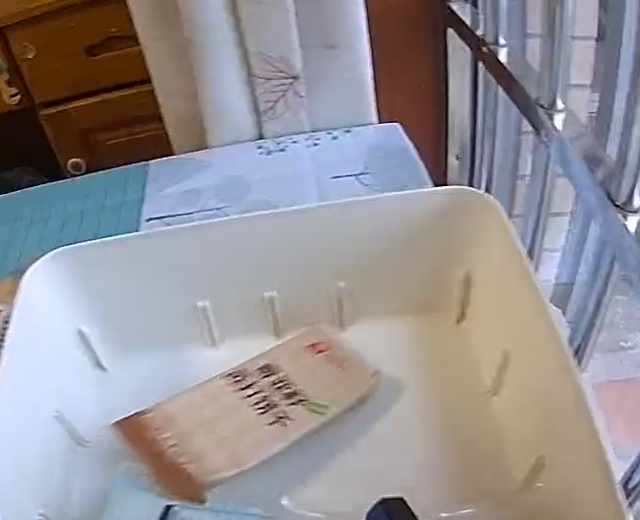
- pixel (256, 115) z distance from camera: 51 cm
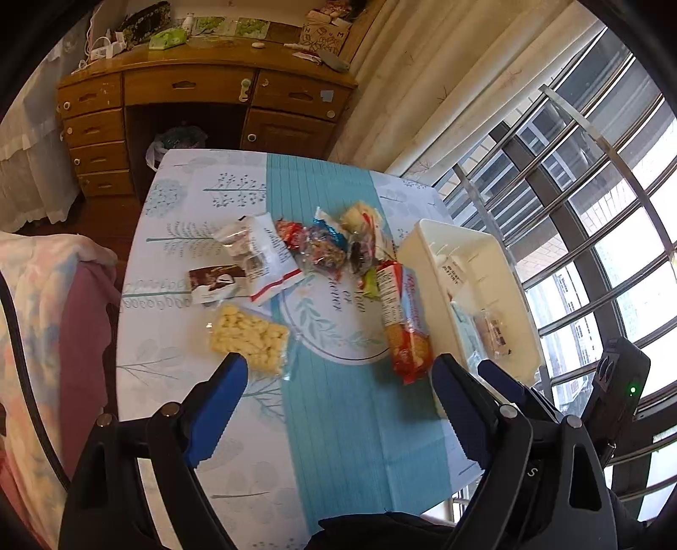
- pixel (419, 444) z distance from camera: 32 cm
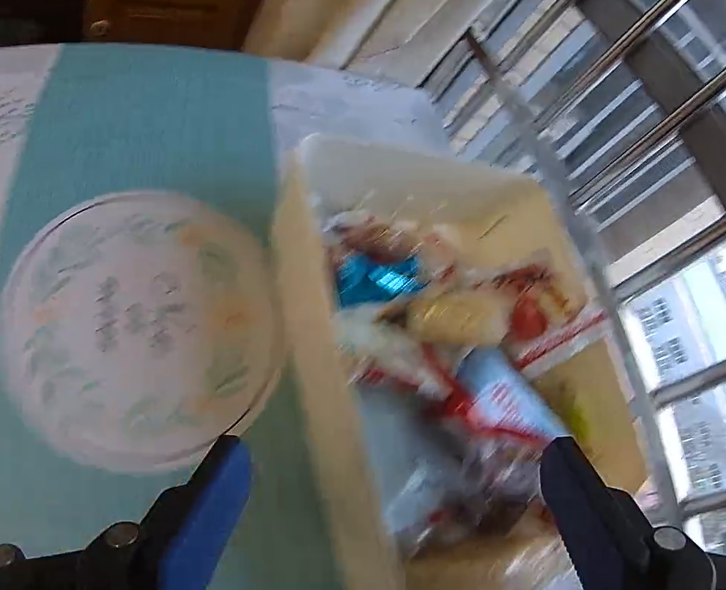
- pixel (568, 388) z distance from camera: 34 cm
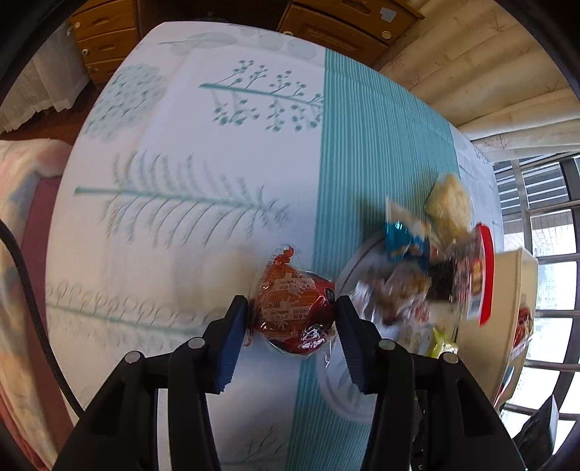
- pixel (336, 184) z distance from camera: 17 cm
